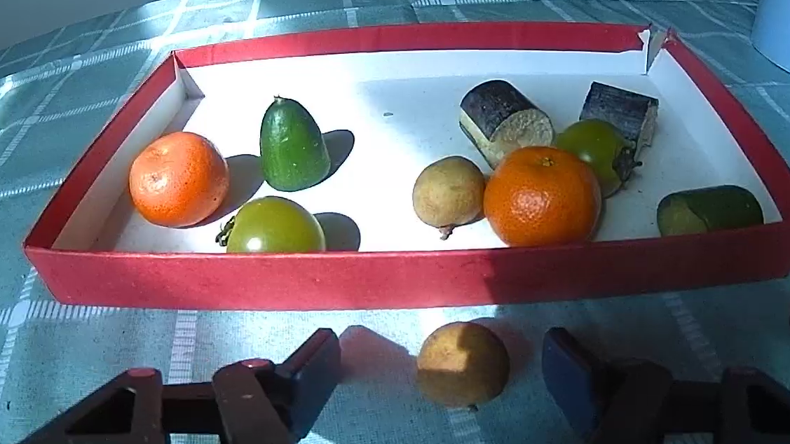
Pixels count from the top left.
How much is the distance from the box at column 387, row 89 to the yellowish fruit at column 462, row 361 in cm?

20.4 centimeters

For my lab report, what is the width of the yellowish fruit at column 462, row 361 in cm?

2.6 centimeters

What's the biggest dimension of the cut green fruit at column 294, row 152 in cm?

4.2 centimeters

